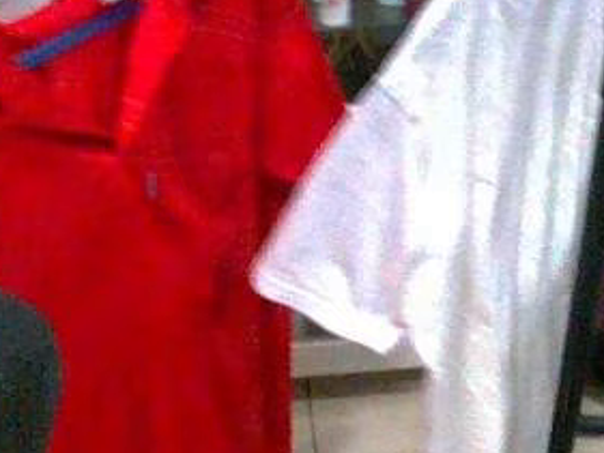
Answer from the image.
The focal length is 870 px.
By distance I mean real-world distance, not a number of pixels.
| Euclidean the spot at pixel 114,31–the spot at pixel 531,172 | 311mm |
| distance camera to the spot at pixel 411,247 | 649mm |
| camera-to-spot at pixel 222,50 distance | 596mm |
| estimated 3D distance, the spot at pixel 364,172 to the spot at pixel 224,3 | 148mm |
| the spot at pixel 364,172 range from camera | 609mm |
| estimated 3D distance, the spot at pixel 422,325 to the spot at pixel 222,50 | 258mm |
